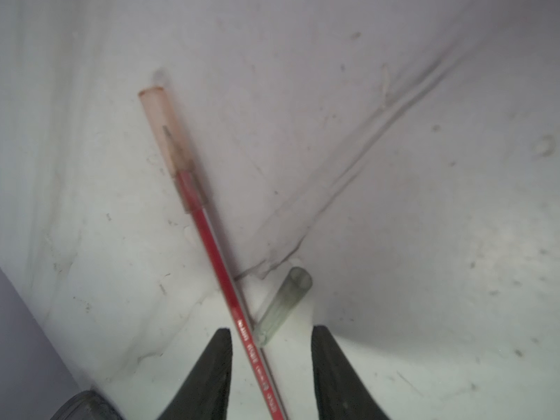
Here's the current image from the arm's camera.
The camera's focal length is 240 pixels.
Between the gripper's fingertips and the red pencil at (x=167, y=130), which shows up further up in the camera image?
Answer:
the red pencil at (x=167, y=130)
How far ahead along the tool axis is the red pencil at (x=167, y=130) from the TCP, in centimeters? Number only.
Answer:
3.9
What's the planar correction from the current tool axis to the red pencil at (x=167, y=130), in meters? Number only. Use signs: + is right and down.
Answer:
-0.044, -0.070
